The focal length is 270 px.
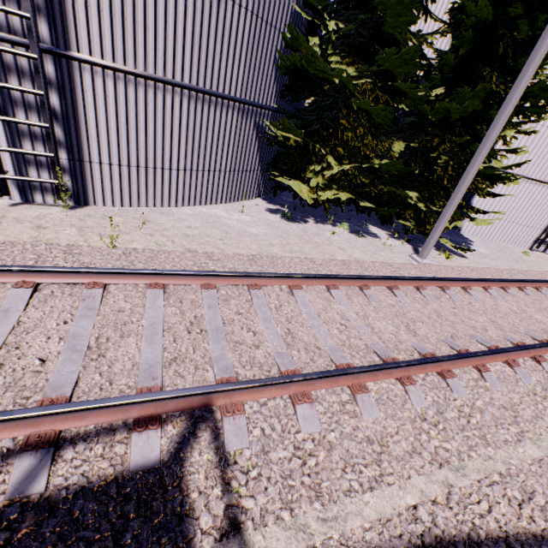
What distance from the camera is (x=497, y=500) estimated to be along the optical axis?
8.89 ft

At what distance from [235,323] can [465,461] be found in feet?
10.3

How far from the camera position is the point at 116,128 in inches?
227

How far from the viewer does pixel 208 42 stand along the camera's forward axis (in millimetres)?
5953

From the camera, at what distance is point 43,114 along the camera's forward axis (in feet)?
16.2

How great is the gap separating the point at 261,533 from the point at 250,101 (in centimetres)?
857

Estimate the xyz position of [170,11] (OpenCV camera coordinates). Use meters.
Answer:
(-1.99, -5.06, 5.29)

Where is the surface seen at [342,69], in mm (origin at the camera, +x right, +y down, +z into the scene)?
(1559, -4676, 6273)

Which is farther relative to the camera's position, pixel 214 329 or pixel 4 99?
pixel 4 99

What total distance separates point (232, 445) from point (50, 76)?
6.74 metres

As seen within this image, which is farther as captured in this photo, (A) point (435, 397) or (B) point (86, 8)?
(B) point (86, 8)

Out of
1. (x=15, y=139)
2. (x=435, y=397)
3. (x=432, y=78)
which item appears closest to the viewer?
(x=435, y=397)

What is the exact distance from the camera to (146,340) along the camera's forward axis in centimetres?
328

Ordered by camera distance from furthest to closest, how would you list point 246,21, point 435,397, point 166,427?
1. point 246,21
2. point 435,397
3. point 166,427

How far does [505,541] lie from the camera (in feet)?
7.84

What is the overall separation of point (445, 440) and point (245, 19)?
8717mm

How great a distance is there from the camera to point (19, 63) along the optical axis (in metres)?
4.69

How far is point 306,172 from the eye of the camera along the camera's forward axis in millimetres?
8352

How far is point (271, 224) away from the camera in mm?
7906

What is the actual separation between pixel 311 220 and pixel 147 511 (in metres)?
8.16

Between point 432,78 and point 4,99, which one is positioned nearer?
point 4,99

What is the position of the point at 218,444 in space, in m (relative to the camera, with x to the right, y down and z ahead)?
(-0.50, 1.56, 2.50)

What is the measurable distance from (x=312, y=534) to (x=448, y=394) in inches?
100
